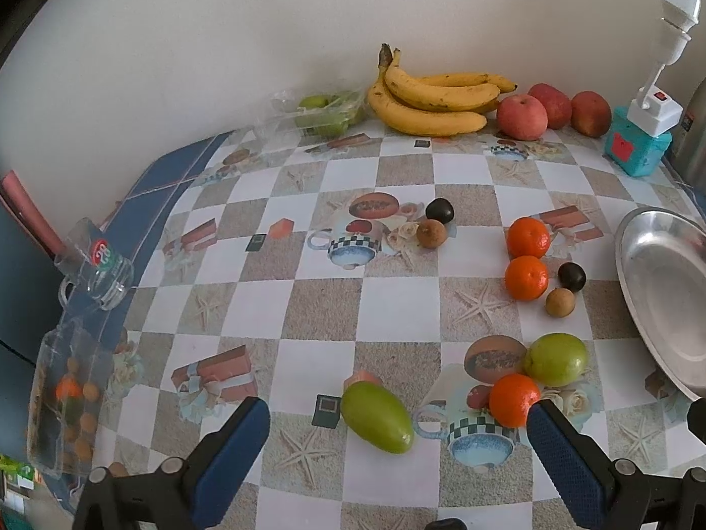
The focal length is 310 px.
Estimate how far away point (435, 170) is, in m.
0.34
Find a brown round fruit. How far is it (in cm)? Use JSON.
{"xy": [560, 302], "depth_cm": 22.3}
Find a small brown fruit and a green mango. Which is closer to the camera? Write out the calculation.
Small brown fruit: pixel (430, 234), depth ≈ 26.7 cm
Green mango: pixel (371, 410), depth ≈ 18.7 cm
Compare the depths: 18.7 < 26.7
Closer: green mango
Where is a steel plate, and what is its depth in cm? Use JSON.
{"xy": [652, 259], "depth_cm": 25.5}
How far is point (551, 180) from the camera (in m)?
0.32
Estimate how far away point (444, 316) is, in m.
0.25
